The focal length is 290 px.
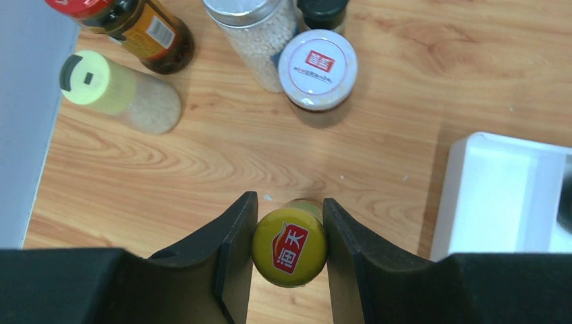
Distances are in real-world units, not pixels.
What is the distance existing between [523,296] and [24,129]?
51.6 cm

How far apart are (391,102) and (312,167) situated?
0.11m

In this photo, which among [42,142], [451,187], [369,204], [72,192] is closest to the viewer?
[451,187]

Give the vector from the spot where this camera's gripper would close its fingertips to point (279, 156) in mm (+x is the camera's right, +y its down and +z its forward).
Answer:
(-12, -28, 170)

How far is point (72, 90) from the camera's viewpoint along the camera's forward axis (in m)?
0.24

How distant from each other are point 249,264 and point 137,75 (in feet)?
0.77

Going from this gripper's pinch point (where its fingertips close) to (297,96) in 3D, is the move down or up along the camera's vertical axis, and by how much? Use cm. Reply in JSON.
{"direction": "up", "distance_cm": 7.1}

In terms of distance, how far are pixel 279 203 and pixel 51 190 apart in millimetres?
286

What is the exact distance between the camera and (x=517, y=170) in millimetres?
283

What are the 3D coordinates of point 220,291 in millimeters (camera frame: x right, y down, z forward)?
(-18, 32, 73)

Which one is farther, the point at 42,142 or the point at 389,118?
the point at 42,142

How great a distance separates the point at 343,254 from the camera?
0.09 m

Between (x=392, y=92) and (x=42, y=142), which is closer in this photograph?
(x=392, y=92)

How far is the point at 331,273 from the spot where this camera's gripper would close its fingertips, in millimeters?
46

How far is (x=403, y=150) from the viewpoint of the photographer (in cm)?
30.2

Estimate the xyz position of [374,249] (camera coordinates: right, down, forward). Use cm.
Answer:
(2.3, 2.3, 8.0)

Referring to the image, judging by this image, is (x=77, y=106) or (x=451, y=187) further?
(x=77, y=106)

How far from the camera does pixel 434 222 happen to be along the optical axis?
293 mm

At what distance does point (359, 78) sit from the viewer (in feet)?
1.03

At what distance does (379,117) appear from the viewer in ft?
1.01

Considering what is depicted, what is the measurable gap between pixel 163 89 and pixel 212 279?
28.9 cm

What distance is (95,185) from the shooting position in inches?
13.68

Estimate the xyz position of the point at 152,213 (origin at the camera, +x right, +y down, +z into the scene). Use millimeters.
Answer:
(-160, 56, 335)

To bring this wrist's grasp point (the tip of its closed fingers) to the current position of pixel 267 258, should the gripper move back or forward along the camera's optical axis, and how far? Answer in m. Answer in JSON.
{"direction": "back", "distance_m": 0.037}

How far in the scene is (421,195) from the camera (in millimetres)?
296

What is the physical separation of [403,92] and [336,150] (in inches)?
3.68

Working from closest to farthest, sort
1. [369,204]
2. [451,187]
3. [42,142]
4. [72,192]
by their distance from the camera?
[451,187], [369,204], [72,192], [42,142]
